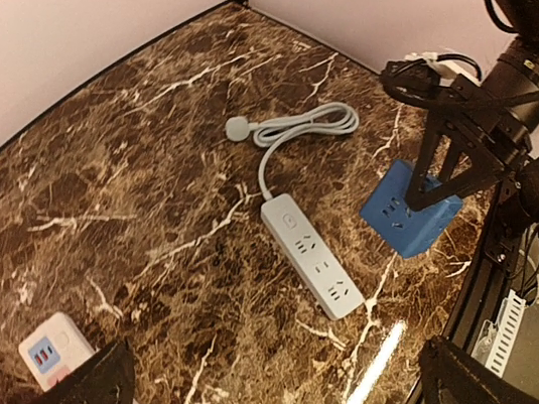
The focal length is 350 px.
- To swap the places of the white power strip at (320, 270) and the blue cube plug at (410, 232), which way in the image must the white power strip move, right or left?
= right
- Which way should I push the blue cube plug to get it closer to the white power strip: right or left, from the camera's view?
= left
